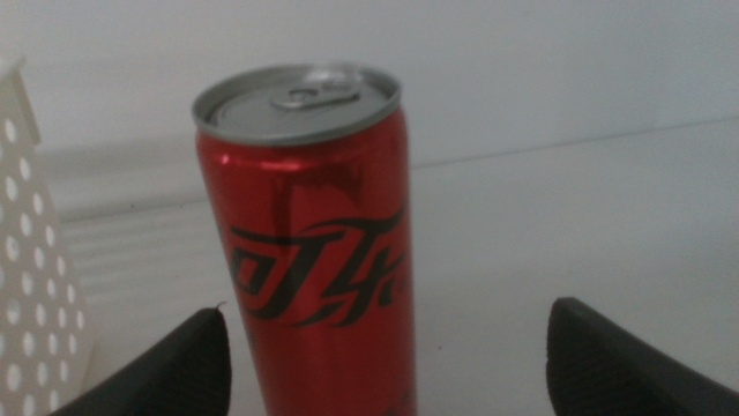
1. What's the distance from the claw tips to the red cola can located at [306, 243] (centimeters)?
3.1 cm.
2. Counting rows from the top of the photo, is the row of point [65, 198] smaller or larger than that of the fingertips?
Smaller.
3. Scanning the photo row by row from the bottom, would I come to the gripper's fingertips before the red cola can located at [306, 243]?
Yes.
